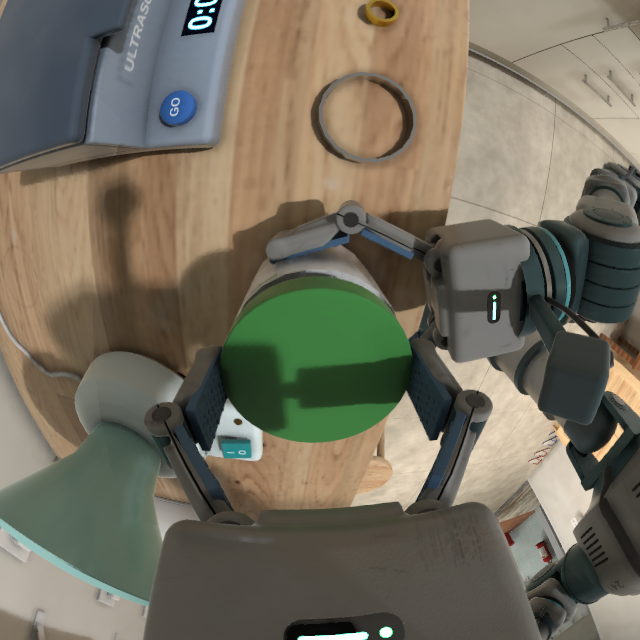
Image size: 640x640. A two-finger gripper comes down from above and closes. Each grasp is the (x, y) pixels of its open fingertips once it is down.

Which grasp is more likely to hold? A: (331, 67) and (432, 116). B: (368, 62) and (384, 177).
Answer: B

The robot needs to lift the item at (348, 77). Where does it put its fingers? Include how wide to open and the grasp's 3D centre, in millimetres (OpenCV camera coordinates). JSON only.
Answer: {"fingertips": [[317, 78], [412, 162]], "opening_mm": 86, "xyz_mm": [31, -132, 156]}

